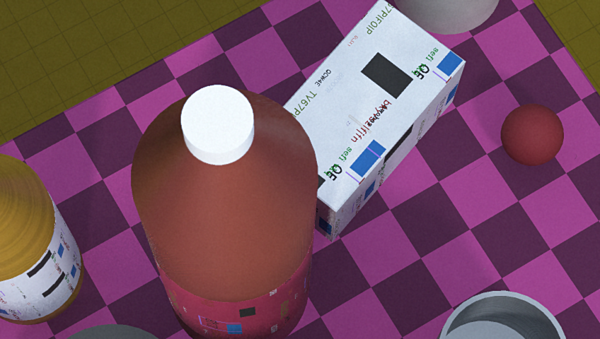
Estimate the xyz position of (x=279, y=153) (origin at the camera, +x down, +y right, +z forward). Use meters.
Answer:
(-0.007, -0.009, 0.618)

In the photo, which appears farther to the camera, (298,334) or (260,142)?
(298,334)

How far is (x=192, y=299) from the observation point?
726 mm

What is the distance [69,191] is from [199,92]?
13.03 inches

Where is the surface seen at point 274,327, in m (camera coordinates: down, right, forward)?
(0.092, -0.015, 0.806)

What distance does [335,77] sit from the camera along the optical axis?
83.9 centimetres

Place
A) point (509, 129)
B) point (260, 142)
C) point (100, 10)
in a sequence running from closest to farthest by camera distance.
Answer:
point (260, 142)
point (509, 129)
point (100, 10)

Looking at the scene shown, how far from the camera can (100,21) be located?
1.633m

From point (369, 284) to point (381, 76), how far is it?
13.3cm

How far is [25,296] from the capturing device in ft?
2.607

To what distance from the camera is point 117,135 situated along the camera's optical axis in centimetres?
90.1

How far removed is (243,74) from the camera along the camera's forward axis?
3.004 feet

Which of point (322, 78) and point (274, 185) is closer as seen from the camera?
point (274, 185)

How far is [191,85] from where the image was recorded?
91.3cm

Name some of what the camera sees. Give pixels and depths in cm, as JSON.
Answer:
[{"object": "ball", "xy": [532, 134], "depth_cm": 86.4}]

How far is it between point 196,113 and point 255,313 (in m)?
0.197

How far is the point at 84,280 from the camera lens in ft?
2.861

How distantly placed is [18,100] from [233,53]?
737 millimetres
